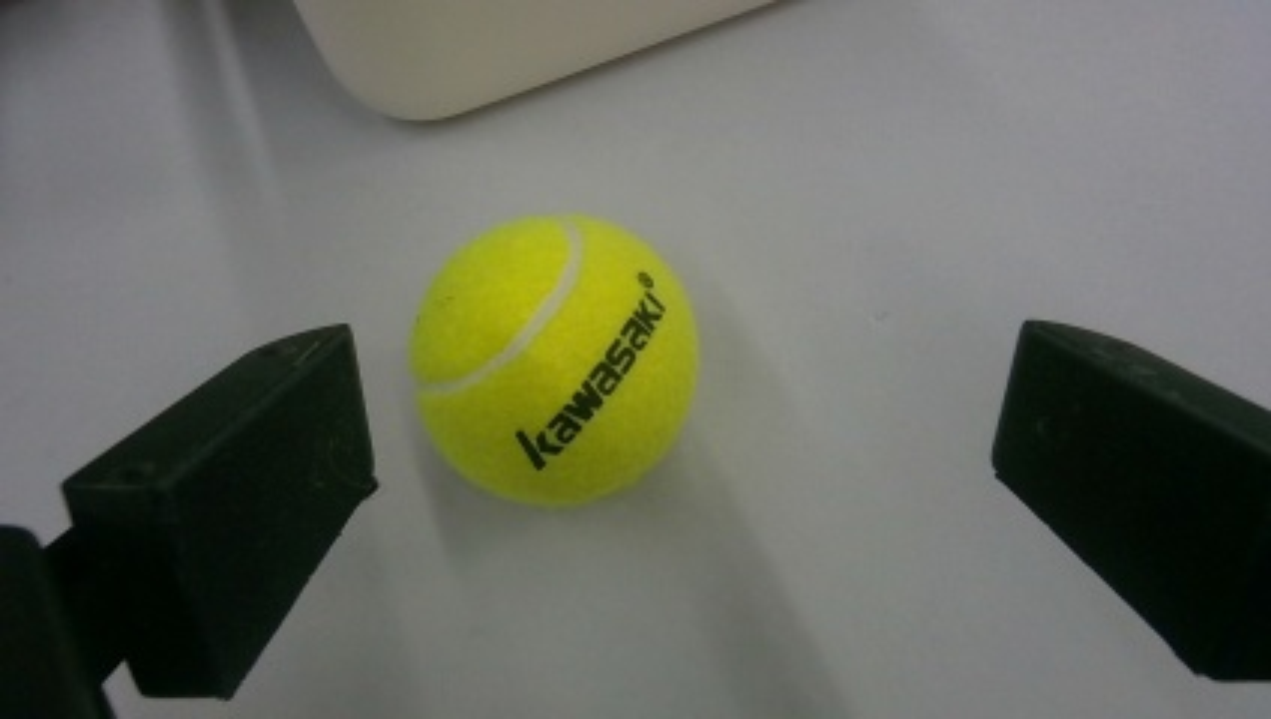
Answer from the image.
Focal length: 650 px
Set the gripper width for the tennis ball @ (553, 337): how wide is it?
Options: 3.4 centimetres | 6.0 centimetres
6.0 centimetres
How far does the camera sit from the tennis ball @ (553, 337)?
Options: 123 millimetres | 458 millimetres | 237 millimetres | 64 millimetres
123 millimetres
